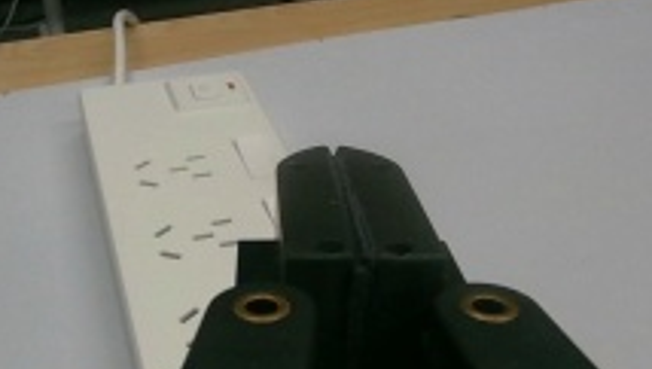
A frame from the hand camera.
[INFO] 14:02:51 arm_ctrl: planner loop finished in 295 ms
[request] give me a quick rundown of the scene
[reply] A white power strip lies on a pale, flat surface with its cord running off over a light wooden edge at the back. Black gripper jaws, closed together, come up from the bottom and cover part of the strip.
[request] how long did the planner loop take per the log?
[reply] 295 ms
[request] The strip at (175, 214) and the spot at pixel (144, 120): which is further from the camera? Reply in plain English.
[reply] Of the pair the strip at (175, 214) and the spot at pixel (144, 120), the one farther out is the spot at pixel (144, 120).
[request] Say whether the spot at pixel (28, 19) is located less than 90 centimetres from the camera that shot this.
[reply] no
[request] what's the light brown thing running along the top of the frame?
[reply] It looks like a wooden edge or board bordering the pale surface.
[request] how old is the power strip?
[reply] Can't tell from a photo.
